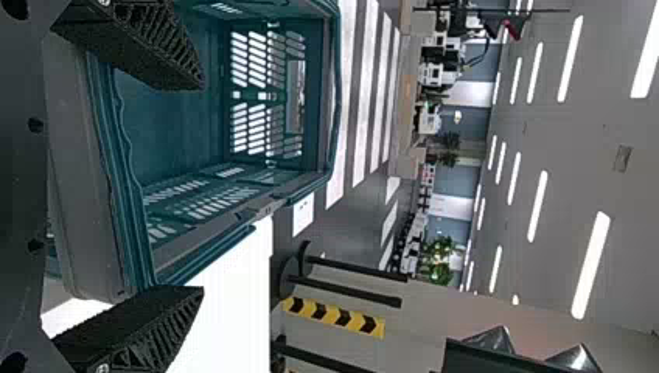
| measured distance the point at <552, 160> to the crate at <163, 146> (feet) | 22.2 |
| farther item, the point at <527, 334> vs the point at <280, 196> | point at <527, 334> |
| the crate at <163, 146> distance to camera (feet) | 1.2 |
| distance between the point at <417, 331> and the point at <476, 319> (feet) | 1.8 |
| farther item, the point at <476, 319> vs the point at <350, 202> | point at <350, 202> |
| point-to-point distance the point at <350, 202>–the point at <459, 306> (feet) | 5.3 |
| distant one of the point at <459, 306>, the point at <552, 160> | point at <552, 160> |
